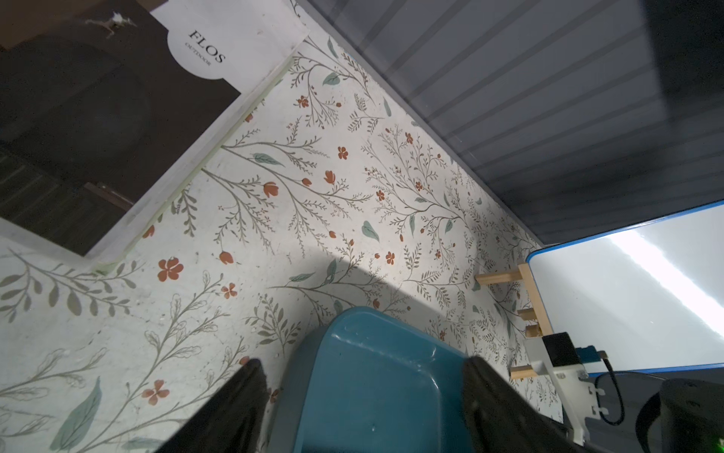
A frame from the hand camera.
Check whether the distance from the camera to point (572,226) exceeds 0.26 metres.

Yes

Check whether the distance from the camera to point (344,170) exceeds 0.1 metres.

Yes

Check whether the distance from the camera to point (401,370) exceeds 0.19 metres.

Yes

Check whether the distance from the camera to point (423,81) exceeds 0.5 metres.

No

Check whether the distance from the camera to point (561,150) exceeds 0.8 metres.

No

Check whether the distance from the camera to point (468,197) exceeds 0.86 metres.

No

